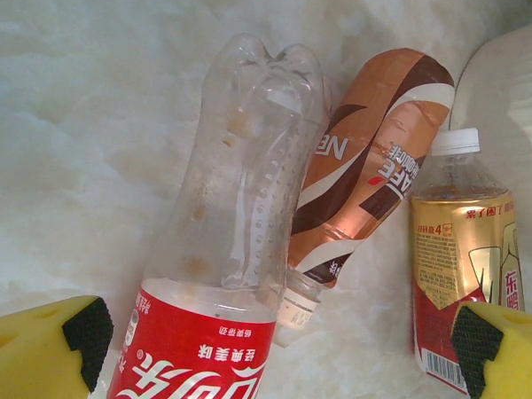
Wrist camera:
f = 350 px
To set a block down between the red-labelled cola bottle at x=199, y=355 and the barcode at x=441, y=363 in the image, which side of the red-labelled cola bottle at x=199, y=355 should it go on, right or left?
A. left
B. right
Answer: B.
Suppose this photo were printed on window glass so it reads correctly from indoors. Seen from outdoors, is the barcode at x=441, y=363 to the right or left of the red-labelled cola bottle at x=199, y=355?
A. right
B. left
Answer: B.
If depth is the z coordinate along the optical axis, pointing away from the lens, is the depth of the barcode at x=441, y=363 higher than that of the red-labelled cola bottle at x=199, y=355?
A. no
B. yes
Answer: B.
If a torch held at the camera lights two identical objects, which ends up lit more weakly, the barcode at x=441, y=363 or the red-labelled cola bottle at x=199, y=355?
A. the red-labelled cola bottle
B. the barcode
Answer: B.
